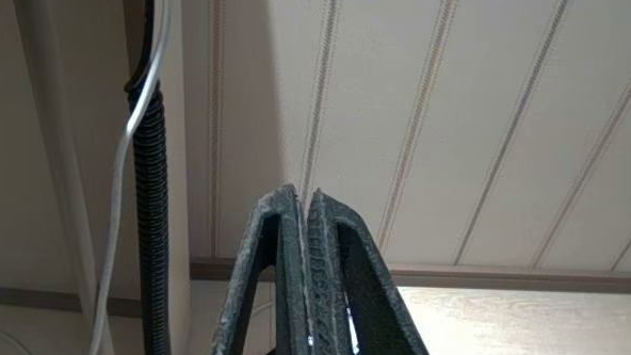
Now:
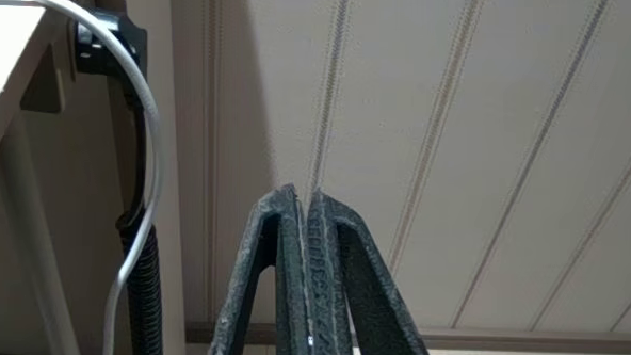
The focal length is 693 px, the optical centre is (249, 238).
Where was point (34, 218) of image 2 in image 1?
[46, 34]
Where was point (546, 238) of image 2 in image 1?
[547, 165]
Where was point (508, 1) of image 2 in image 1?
out of view
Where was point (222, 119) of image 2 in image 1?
[226, 34]
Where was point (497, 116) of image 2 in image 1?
[498, 31]
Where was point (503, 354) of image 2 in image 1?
[505, 292]
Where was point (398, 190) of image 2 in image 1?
[400, 112]
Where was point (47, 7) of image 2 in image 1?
out of view
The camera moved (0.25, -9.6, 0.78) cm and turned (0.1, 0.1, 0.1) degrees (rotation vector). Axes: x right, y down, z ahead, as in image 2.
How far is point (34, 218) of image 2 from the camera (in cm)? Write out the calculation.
Match in image 1: (46, 34)
Lens distortion: small
Without the rotation = (46, 34) rotated by (-0.1, -0.1, -0.1) degrees = (44, 36)
Disparity in y = 36 - 218 = -182 px
Pixels from centre = 36 - 238 = -202 px
Depth = (focal length × move down - pixels from centre × move ahead) / disparity = (693 × (-9.6) - (-202) × 0.78) / (-182) = (-6652.8 - (-157.56)) / (-182) = -6495.24 / (-182) = 35.7 cm
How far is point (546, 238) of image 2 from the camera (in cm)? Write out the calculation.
Match in image 1: (547, 165)
Lens distortion: small
Without the rotation = (547, 165) rotated by (-0.1, -0.1, -0.1) degrees = (545, 166)
Disparity in y = 166 - 238 = -72 px
Pixels from centre = 166 - 238 = -72 px
Depth = (focal length × move down - pixels from centre × move ahead) / disparity = (693 × (-9.6) - (-72) × 0.78) / (-72) = (-6652.8 - (-56.16)) / (-72) = -6596.64 / (-72) = 91.6 cm
